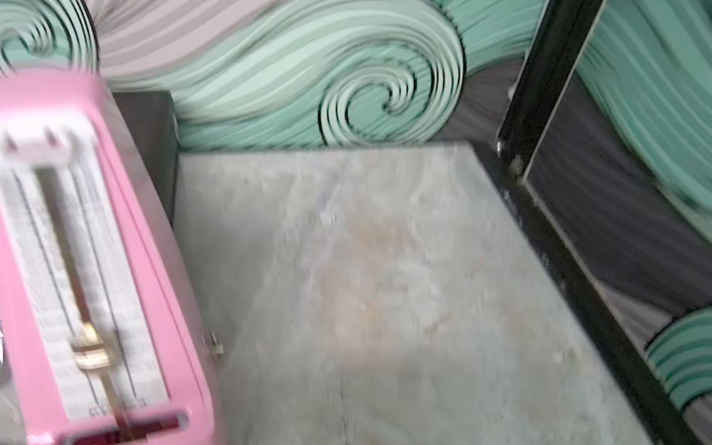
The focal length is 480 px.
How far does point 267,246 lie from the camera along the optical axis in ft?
1.215

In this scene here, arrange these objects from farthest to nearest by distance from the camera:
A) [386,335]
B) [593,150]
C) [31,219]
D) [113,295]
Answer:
[593,150] → [386,335] → [113,295] → [31,219]

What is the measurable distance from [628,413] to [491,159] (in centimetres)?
25.8

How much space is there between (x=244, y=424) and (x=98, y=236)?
0.156m

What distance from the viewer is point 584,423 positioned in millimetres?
321

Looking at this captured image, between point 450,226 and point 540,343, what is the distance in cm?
11.3

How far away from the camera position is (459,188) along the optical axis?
47.2 cm

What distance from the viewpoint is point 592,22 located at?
0.450 metres

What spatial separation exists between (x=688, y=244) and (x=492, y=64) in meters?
0.238

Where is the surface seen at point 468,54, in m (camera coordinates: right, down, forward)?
(0.103, -0.151, 0.511)

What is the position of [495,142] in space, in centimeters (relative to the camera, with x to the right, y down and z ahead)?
(13.8, -7.5, 54.7)

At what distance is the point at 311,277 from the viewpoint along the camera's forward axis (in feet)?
1.169

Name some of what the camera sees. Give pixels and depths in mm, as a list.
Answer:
- pink metronome (96,310): 168 mm

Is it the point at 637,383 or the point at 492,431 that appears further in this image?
the point at 637,383

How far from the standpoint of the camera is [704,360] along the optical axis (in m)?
0.358

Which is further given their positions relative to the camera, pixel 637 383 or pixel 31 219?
pixel 637 383

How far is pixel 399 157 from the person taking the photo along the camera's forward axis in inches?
19.27

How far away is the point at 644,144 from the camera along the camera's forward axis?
0.403 metres
